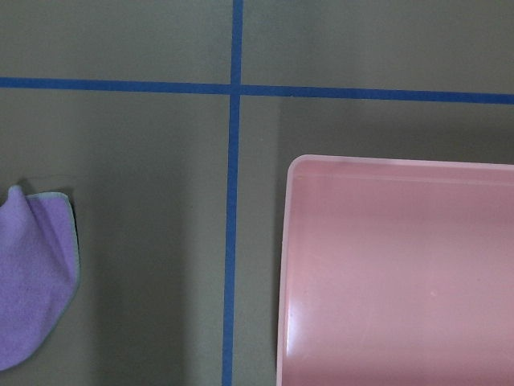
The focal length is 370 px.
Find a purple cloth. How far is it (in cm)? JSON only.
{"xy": [38, 237], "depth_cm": 34.1}
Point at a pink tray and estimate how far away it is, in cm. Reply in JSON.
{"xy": [397, 281], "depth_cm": 37.1}
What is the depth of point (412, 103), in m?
0.37
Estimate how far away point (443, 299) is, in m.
0.37
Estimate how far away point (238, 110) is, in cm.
36.7
